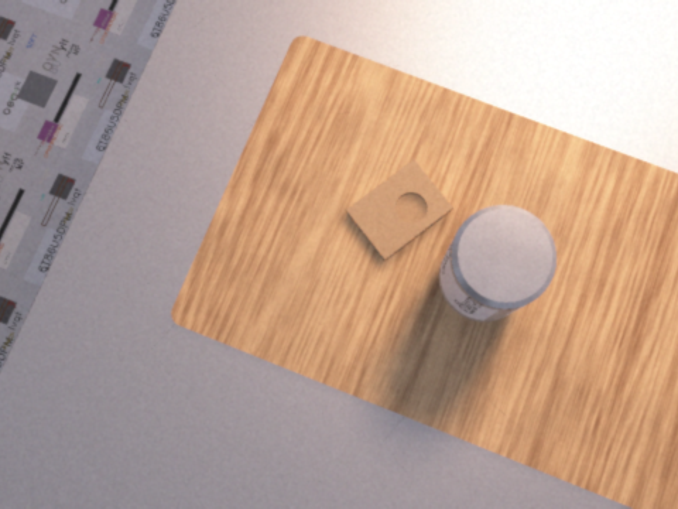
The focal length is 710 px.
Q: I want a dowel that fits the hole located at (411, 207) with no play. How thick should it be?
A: 27 mm.
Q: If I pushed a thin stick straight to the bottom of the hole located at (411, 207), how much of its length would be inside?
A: 5 mm.
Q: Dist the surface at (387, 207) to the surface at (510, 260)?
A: 146 mm.
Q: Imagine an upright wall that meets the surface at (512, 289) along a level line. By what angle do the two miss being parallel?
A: 90°.
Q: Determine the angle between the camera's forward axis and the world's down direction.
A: 11°.
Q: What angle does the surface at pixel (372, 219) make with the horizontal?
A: 0°.
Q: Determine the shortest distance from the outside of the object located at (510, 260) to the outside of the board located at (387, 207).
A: 25 mm.
